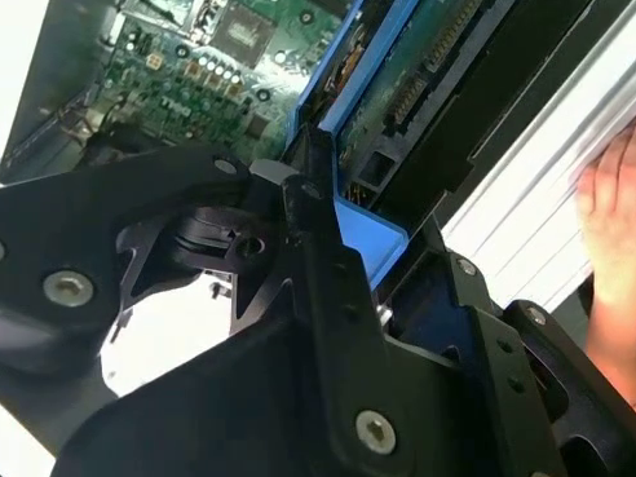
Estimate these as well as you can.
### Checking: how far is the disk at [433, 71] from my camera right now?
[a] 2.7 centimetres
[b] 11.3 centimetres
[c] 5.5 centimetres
[b] 11.3 centimetres

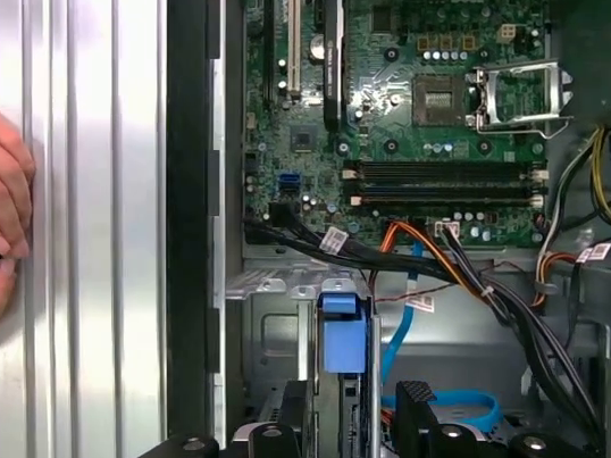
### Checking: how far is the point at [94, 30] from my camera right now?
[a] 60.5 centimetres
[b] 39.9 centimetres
[b] 39.9 centimetres

